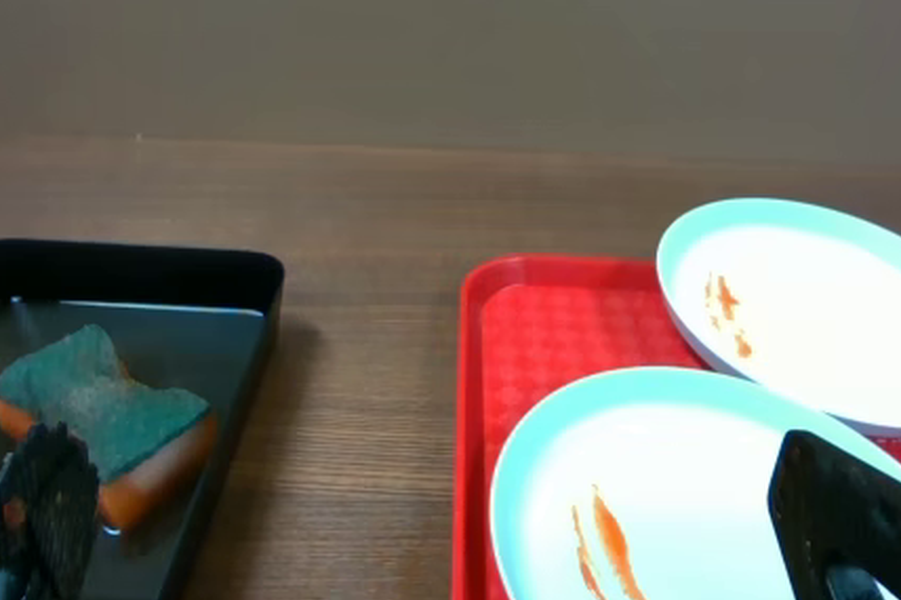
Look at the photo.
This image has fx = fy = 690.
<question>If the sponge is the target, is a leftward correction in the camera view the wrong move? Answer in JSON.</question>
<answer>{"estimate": "no"}</answer>
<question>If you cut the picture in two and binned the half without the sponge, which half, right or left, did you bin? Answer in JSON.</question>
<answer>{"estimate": "right"}</answer>
